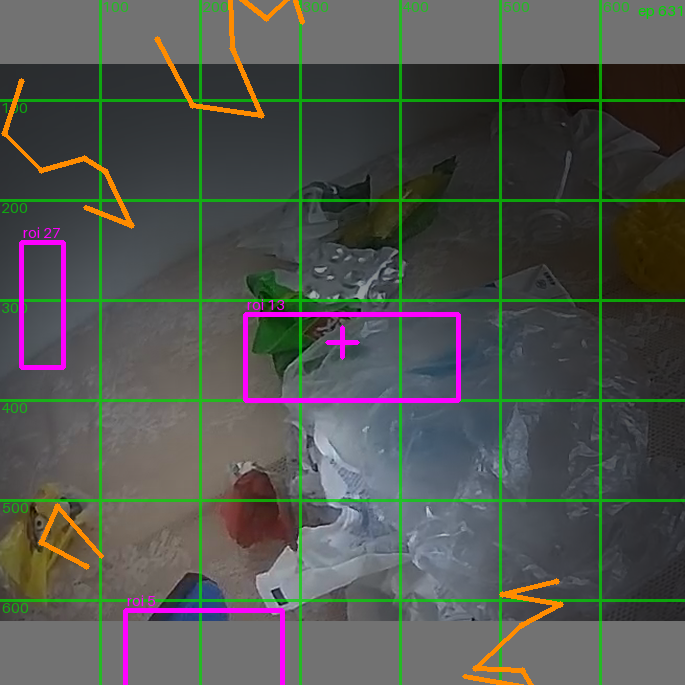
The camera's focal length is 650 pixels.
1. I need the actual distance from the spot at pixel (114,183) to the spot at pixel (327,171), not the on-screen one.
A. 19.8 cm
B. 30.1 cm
A.
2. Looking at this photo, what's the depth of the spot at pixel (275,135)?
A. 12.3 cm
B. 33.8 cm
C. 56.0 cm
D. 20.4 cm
C.
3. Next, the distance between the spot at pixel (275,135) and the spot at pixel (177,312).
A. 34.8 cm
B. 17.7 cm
B.
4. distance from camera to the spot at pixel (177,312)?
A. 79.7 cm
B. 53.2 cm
B.
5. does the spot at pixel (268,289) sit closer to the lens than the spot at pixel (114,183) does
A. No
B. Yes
B.
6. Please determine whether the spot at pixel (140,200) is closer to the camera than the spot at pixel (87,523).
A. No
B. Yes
A.
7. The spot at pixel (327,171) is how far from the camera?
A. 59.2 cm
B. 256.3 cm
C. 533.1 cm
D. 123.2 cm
A.
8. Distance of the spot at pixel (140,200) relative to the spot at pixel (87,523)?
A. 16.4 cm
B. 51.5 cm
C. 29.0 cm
C.
